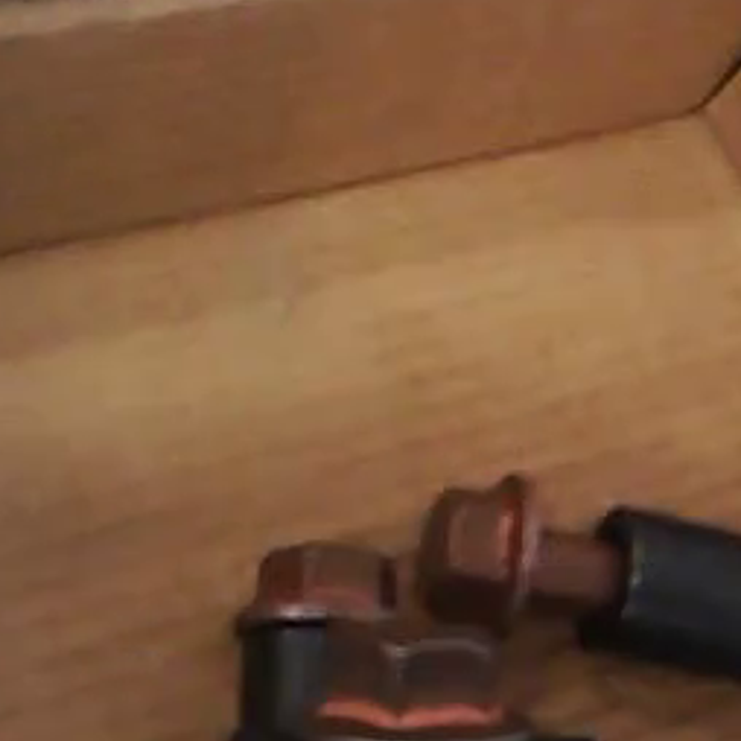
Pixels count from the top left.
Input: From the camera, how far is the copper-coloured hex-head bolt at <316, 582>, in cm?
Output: About 15.0 cm
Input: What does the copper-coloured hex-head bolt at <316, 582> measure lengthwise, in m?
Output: About 0.015 m
